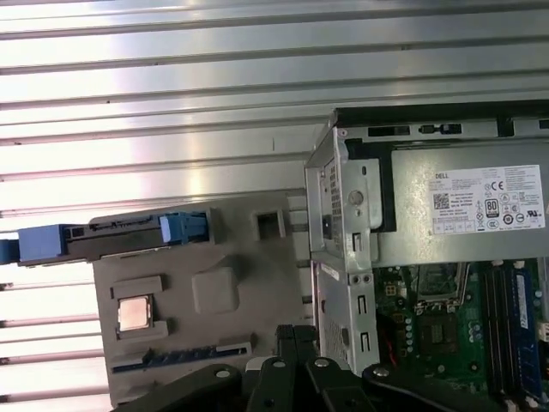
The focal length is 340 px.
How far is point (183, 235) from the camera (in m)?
0.228
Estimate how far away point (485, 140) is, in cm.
22.0
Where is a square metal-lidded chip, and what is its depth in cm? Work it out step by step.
Position in the image: (134, 309)
Opposite edges: (118, 313), (150, 313)
Span in the image = 150 − 118 = 32 px
Actual span ≈ 3.3 cm
Depth = focal length × actual span / span in the image = 340 × 3.3 / 32 = 35.1 cm
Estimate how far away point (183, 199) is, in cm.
37.7
